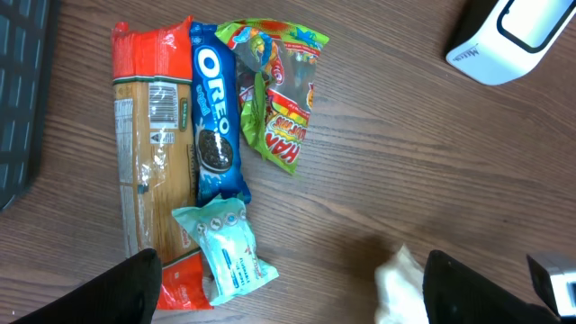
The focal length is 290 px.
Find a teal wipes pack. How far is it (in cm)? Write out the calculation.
Position in the image: (214, 223)
Endpoints: (208, 203), (246, 292)
Apparent size = √((246 - 208)² + (292 - 203)²) = 97 px
Real size ≈ 10.7 cm
Depth = focal length × real size / apparent size = 290 × 10.7 / 97 = 32.0 cm
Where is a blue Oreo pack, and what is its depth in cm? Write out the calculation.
Position in the image: (214, 102)
Endpoints: (213, 24), (223, 197)
Apparent size = √((223 - 213)² + (197 - 24)²) = 173 px
Real size ≈ 18.0 cm
Depth = focal length × real size / apparent size = 290 × 18.0 / 173 = 30.2 cm
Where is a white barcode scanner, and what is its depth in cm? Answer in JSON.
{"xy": [510, 30], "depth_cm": 33.1}
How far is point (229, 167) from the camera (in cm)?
30.7
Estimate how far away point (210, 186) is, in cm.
30.7
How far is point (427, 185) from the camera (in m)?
0.395
